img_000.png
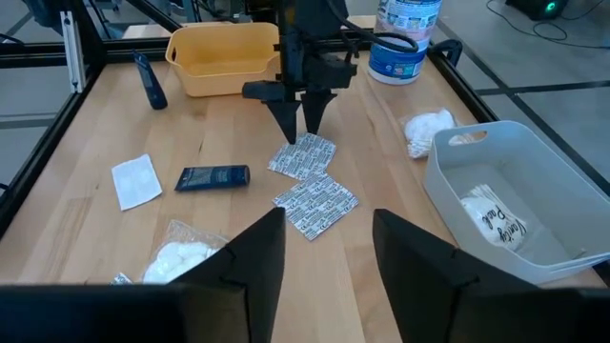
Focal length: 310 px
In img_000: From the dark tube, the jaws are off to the right as seen in the photo.
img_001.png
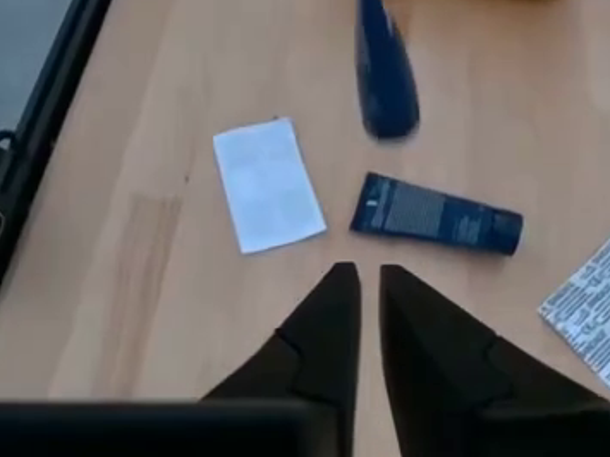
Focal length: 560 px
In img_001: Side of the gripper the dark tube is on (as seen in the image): right
